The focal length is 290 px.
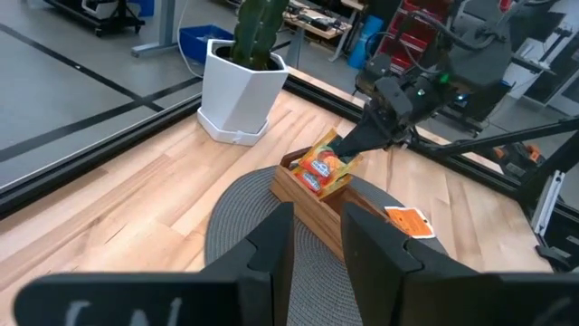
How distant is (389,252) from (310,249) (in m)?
0.33

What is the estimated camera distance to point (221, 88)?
1.494 feet

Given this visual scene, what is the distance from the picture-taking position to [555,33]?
3.21 meters

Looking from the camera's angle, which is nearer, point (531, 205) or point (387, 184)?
point (387, 184)

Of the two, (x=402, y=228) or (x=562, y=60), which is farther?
(x=562, y=60)

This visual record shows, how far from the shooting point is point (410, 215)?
0.51 metres

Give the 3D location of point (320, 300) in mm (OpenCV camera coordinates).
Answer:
(33, 153, 333)

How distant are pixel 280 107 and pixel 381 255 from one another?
2.088ft

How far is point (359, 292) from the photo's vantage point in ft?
0.28

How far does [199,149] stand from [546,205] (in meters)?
0.73

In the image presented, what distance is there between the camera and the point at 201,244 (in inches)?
13.42

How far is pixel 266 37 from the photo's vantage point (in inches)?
17.38

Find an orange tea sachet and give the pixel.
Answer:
(318, 167)

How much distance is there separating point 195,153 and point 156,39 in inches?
115.64

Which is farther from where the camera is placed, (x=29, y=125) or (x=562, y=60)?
(x=562, y=60)

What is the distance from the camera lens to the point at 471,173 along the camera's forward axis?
2.358 ft

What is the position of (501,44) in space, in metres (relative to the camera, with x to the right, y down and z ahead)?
(0.233, -0.134, 0.322)

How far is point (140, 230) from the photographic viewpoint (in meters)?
0.33
